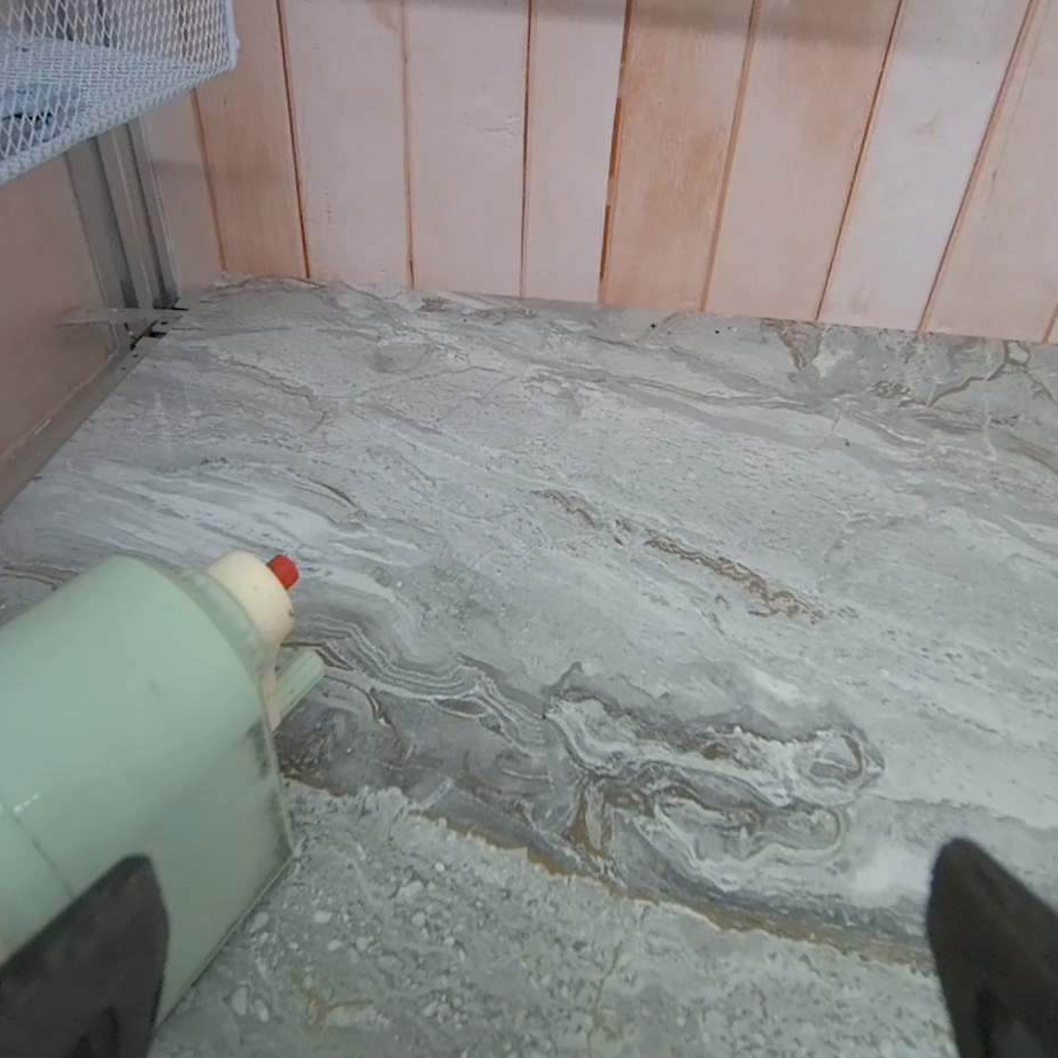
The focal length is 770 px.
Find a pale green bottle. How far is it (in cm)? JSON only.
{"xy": [80, 746], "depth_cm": 14.2}
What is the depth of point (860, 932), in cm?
20.4
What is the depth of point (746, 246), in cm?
46.9
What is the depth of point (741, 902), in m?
0.209
